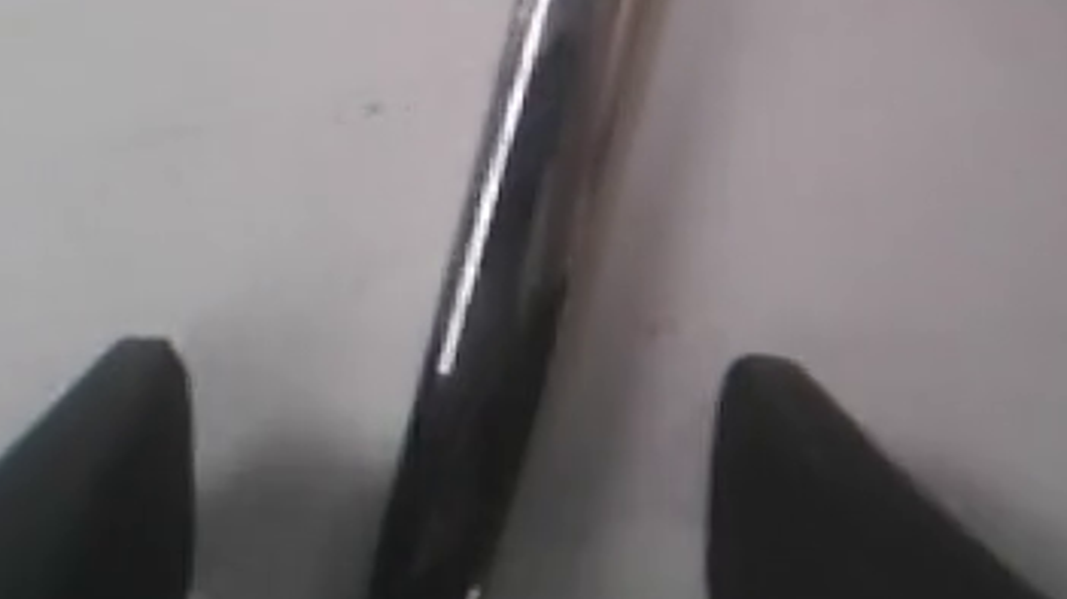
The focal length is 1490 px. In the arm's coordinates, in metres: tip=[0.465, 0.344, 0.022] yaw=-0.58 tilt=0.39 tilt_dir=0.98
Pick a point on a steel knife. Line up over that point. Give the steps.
Steel knife: pixel (551, 22)
Going straight down, the gripper lands at: (460, 505)
Offset right in the image ≈ 0.008 m
Offset up in the image ≈ 0.043 m
Image right, in the arm's axes = (cos(yaw), sin(yaw)) = (cos(-0.58), sin(-0.58)) = (0.836, -0.548)
Image up, in the arm's axes = (-sin(yaw), cos(yaw)) = (0.548, 0.836)
Move = offset right * image right + offset up * image up = 0.008 * (0.836, -0.548) + 0.043 * (0.548, 0.836) = (0.030, 0.032) m
New position = tip + move = (0.465, 0.344) + (0.030, 0.032) = (0.495, 0.376) m
Distance to move = sqrt(0.030^2 + 0.032^2) = 0.044 m
Lined up before the move (within 0.02 m)? 0.044 >= 0.02, so no
